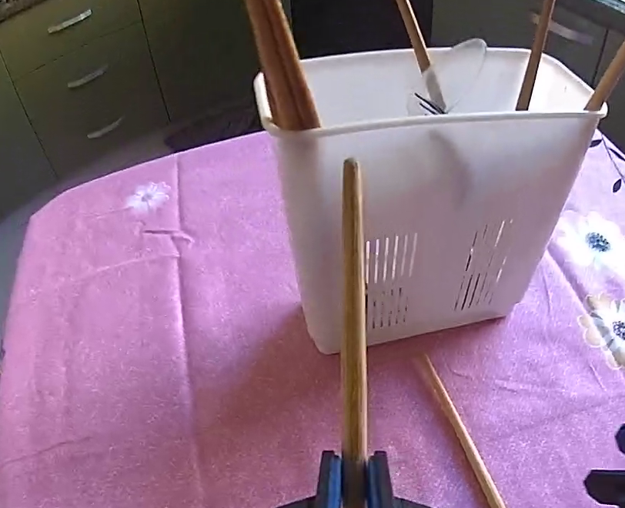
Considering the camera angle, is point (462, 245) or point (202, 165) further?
point (202, 165)

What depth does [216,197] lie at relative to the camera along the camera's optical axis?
1.295ft

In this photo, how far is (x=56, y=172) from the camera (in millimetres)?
1583

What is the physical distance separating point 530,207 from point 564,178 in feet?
0.07

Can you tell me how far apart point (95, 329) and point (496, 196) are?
273mm

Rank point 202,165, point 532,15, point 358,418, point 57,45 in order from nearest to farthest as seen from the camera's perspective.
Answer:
point 358,418 < point 202,165 < point 532,15 < point 57,45

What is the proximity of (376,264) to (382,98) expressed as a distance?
8.0cm

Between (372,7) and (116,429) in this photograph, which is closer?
(116,429)

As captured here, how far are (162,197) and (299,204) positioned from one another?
0.25 m

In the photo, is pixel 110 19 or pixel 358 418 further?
pixel 110 19

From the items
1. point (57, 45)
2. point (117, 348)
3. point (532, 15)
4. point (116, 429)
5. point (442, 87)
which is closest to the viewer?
point (442, 87)

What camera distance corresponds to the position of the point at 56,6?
3.947 feet

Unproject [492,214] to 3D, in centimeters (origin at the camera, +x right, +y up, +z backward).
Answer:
(8.2, 2.1, -20.8)

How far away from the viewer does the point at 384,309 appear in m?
0.25

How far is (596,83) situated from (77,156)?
163.6cm

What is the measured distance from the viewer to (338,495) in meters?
0.10

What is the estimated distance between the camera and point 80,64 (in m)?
1.39

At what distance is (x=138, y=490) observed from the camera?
0.23 metres

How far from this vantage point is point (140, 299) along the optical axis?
327mm

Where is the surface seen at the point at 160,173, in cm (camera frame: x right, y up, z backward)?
(-14.3, 8.0, -43.0)

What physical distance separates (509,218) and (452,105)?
6.3 cm

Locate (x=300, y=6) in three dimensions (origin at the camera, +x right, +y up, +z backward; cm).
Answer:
(-5.2, 80.0, -137.2)

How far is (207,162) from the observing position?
432mm
